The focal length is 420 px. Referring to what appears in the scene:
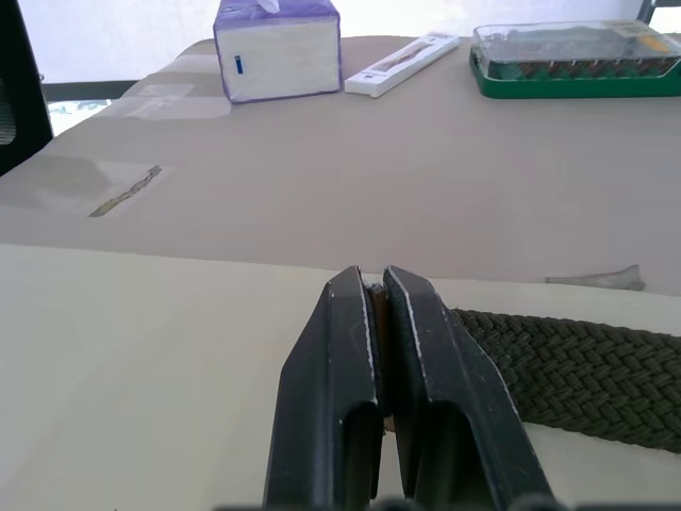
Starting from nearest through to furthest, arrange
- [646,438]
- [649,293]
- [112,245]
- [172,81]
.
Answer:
[646,438], [649,293], [112,245], [172,81]

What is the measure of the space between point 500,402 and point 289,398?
3.1 centimetres

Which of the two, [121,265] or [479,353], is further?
[121,265]

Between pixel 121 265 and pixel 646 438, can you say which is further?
pixel 121 265

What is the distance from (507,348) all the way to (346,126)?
0.711 feet

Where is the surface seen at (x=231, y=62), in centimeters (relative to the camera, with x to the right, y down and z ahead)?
(-8.3, -15.0, 32.2)

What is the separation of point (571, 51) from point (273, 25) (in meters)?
0.233

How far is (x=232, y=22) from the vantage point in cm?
31.0

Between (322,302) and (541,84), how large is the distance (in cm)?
31.1

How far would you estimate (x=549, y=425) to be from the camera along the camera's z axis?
0.117 meters

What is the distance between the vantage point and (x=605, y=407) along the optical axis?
0.379ft

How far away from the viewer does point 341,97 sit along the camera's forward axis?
1.124 ft

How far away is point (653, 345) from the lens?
0.122 meters

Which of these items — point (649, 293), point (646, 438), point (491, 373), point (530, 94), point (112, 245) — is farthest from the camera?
point (530, 94)

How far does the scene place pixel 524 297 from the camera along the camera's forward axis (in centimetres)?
16.0

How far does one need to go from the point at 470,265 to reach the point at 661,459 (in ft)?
0.288

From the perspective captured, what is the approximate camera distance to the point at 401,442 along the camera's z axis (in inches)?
2.72

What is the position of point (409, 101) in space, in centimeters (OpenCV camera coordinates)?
(5.5, -12.2, 32.9)

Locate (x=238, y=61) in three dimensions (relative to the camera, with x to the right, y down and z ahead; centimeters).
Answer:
(-7.7, -15.1, 32.3)

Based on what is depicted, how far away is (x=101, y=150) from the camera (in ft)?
0.971

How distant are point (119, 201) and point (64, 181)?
0.056 meters

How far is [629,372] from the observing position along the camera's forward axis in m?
0.118

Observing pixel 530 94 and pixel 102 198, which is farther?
pixel 530 94
